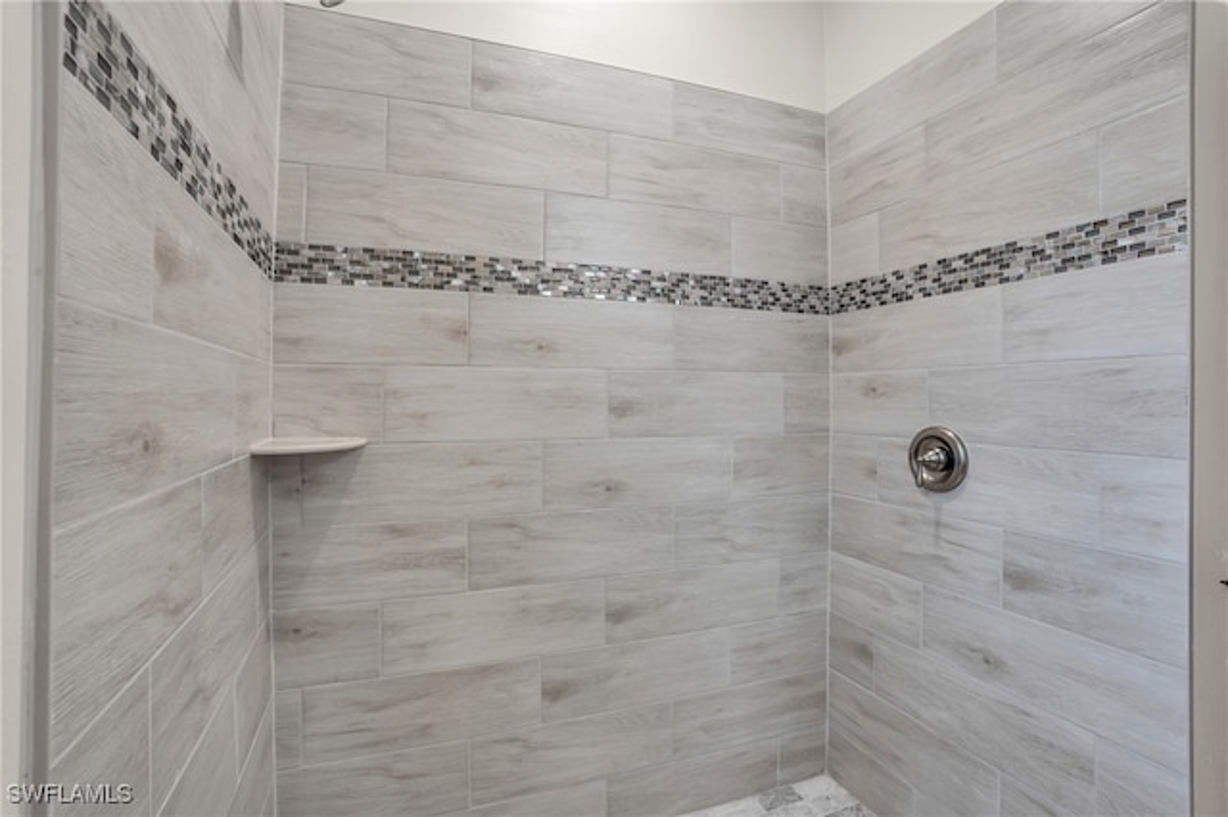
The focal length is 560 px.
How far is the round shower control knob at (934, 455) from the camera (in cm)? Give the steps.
Edges: (937, 426), (937, 493)
True size ≈ 16.6 cm
Apparent size = 493 − 426 = 67 px
Depth = focal length × true size ÷ apparent size = 560 × 16.6 ÷ 67 = 138.7 cm
